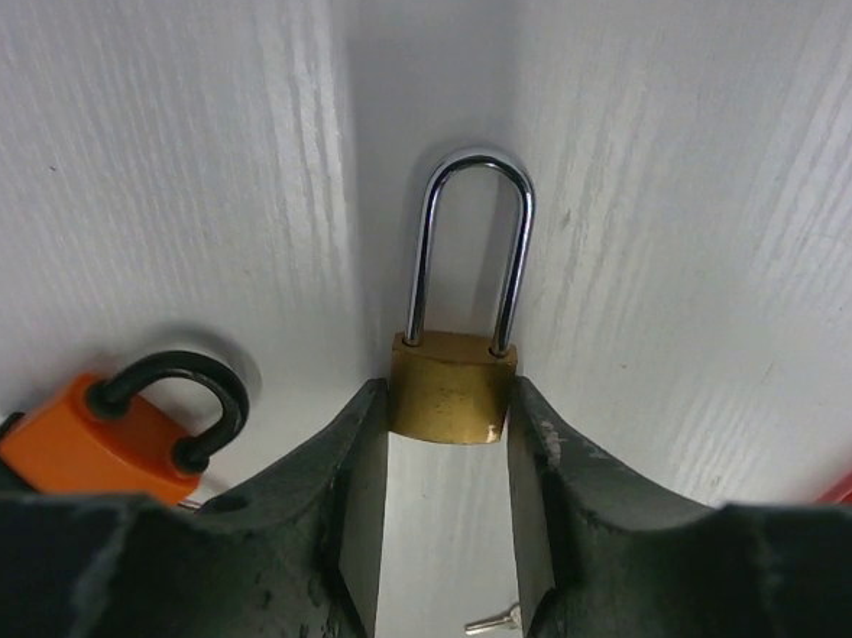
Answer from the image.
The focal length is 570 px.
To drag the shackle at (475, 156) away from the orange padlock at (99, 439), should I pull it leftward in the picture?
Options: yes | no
no
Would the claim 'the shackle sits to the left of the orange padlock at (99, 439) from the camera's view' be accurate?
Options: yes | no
no
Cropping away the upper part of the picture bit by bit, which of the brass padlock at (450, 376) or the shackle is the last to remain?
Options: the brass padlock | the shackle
the brass padlock
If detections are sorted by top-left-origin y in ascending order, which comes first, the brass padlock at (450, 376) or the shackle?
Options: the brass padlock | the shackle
the shackle
